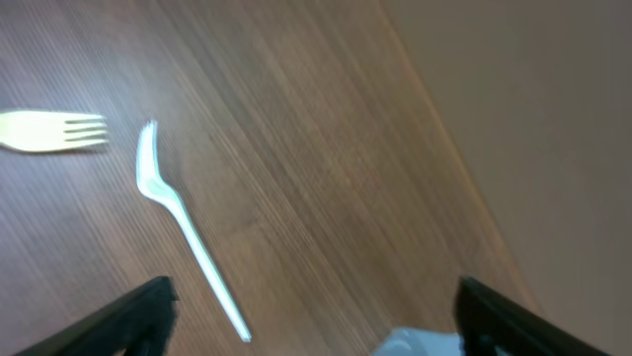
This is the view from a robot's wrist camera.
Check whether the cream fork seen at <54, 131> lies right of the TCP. No.
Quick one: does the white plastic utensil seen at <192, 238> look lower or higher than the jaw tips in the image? Higher.
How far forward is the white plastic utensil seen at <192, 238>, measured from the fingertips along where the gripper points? 11.6 cm.
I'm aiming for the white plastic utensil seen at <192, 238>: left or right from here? Left.
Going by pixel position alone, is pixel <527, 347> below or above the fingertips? Below.
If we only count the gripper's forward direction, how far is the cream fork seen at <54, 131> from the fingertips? 12.4 cm.
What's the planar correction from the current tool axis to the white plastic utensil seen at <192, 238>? Left by 8.9 cm, then down by 6.7 cm.
